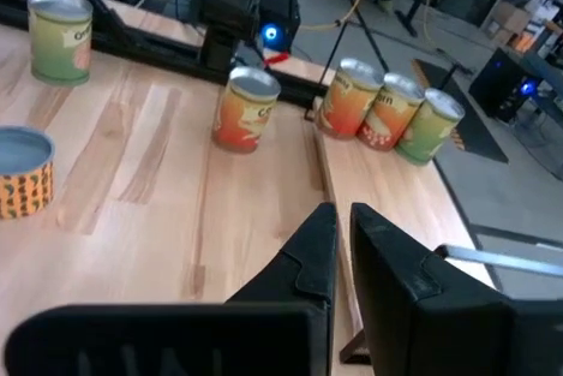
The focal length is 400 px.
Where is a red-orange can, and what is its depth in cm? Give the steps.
Location: (358, 81)
Edge pixels: (332, 136), (365, 64)
Apparent span = √((365 - 332)² + (136 - 64)²) = 79 px
True span ≈ 11.1 cm
Depth = focal length × true span / apparent span = 400 × 11.1 / 79 = 56.2 cm
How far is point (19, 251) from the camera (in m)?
0.34
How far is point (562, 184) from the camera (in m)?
2.82
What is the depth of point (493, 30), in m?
4.80
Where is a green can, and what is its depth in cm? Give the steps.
Location: (438, 117)
Edge pixels: (412, 162), (449, 95)
Apparent span = √((449 - 412)² + (162 - 95)²) = 77 px
True span ≈ 11.4 cm
Depth = focal length × true span / apparent span = 400 × 11.4 / 77 = 59.2 cm
